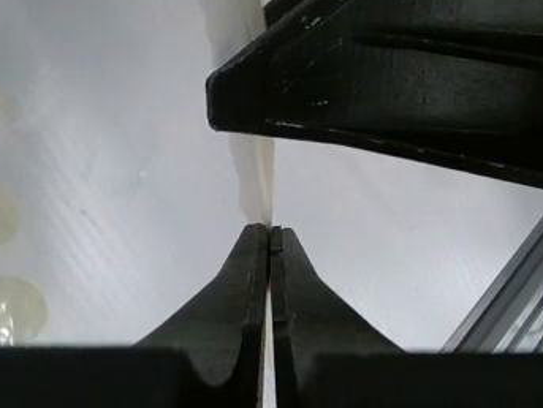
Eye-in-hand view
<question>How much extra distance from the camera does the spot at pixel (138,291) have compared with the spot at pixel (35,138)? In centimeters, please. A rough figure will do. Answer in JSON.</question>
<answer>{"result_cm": 4}</answer>
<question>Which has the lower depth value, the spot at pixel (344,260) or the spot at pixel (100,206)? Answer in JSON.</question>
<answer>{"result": "spot at pixel (100,206)"}</answer>
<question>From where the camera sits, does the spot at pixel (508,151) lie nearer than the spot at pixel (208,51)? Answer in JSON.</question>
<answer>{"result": true}</answer>
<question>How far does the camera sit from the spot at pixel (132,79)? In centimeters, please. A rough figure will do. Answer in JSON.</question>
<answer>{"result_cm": 23}</answer>
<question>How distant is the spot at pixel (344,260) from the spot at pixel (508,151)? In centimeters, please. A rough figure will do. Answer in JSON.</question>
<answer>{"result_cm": 20}</answer>
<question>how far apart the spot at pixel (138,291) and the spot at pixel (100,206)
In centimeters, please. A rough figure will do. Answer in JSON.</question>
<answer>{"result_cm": 4}</answer>
